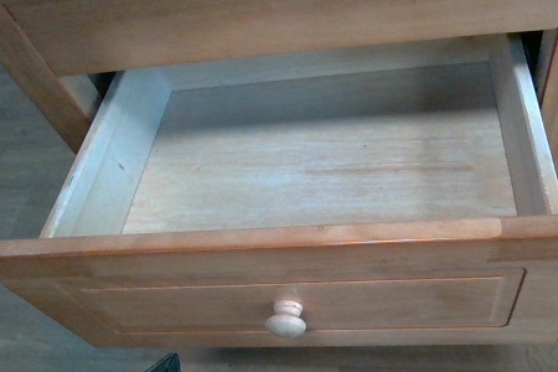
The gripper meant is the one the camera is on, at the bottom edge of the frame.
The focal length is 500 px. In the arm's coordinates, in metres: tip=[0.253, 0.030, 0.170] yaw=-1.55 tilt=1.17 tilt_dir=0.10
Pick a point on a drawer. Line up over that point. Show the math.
Drawer: at (309, 189)
Spot straight below the gripper: below the picture
Offset right in the picture ~ -0.068 m
Offset up in the picture ~ 0.260 m
Picture right, in the arm's axes = (cos(yaw), sin(yaw)) = (cos(-1.55), sin(-1.55)) = (0.021, -1.000)
Picture up, in the arm's axes = (-sin(yaw), cos(yaw)) = (1.000, 0.021)
Move = offset right * picture right + offset up * picture up = -0.068 * (0.021, -1.000) + 0.260 * (1.000, 0.021) = (0.259, 0.073) m
Target = tip + move = (0.253, 0.030) + (0.259, 0.073) = (0.512, 0.103) m
Length of the move = sqrt(0.259**2 + 0.073**2) = 0.269 m
Already lined up (within 0.02 m)? 0.269 >= 0.02, so no
